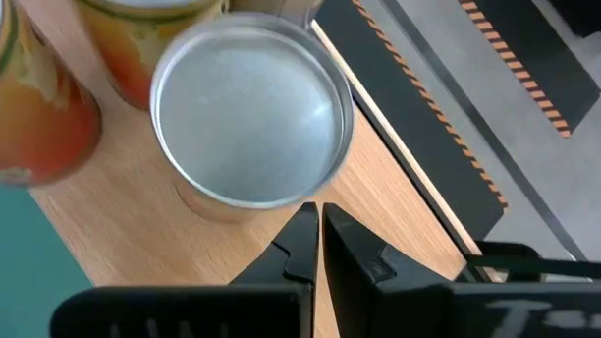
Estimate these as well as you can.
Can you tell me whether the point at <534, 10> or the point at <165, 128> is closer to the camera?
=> The point at <165, 128> is closer to the camera.
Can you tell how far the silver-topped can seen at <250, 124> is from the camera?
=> I'd say 10.1 cm.
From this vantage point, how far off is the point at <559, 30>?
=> Somewhere near 163.3 cm.
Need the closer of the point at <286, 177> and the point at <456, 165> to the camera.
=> The point at <286, 177> is nearer.
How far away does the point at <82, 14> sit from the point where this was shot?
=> Somewhere near 11.0 cm.
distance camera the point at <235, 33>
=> Estimated at 10.6 cm.
